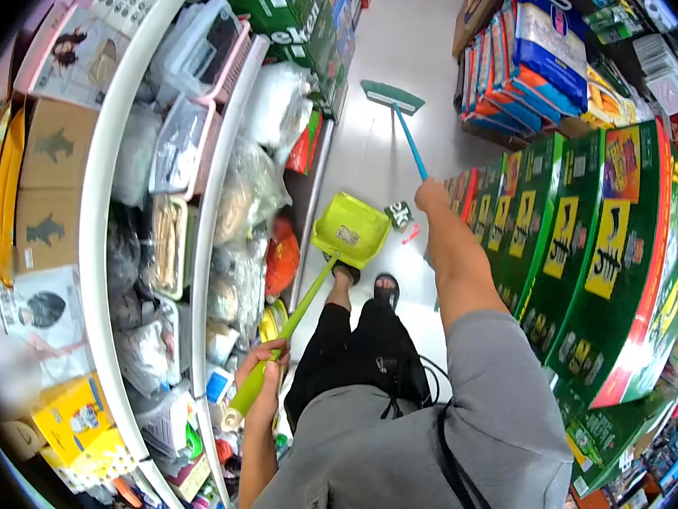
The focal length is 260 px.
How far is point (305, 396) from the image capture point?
52.7 centimetres

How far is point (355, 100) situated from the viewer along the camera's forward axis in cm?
116.8

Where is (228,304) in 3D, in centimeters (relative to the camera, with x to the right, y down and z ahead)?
(-30.9, 13.9, 67.9)

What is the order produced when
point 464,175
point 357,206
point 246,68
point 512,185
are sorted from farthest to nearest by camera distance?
point 357,206, point 464,175, point 512,185, point 246,68

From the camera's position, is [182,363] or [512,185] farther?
[512,185]

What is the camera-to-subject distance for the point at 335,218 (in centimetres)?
110.3

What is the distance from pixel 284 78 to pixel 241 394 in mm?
667

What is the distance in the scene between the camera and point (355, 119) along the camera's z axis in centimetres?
117.9

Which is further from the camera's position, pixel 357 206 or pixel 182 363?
pixel 357 206

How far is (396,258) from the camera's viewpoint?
49.81 inches

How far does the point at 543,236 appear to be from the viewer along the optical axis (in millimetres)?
371

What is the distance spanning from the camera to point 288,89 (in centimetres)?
54.8

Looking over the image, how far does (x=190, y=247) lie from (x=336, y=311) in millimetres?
586

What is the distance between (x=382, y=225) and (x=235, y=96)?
0.816 m

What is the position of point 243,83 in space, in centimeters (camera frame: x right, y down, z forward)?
(-19.7, -34.2, 42.2)

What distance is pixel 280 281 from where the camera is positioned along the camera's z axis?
102.3 cm

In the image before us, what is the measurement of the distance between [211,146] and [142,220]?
187 mm

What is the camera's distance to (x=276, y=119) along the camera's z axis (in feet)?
1.870

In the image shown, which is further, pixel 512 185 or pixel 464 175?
pixel 464 175

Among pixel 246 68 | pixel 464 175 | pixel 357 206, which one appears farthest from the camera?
pixel 357 206

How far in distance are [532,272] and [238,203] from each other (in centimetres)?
64.7

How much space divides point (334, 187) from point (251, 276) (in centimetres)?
65.7

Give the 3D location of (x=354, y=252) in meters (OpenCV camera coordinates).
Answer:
(0.066, -0.010, 1.097)
